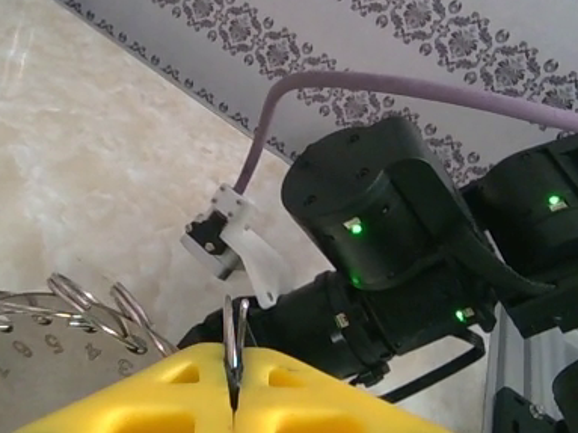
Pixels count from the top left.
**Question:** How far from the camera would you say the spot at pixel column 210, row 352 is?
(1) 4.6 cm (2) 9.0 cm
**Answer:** (2)

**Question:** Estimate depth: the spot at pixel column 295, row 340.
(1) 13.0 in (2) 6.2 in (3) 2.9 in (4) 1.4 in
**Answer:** (1)

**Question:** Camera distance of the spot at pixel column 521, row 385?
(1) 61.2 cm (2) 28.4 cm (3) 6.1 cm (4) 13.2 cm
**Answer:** (1)

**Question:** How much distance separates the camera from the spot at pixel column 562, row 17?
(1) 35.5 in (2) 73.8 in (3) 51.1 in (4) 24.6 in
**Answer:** (4)

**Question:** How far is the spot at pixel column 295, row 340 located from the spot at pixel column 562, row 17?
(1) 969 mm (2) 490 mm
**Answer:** (2)

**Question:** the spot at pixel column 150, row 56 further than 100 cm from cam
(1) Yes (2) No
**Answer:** (2)

